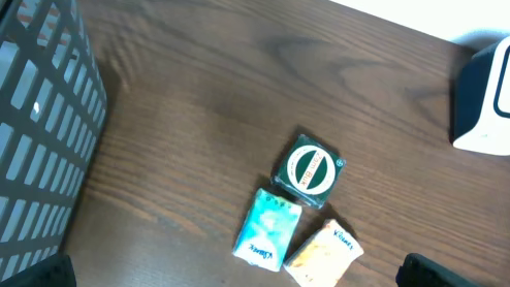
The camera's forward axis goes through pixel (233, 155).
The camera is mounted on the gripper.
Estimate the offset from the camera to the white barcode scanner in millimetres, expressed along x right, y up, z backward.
(305, 82, -370)
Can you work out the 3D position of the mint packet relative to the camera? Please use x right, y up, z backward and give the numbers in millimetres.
(42, -63, -355)
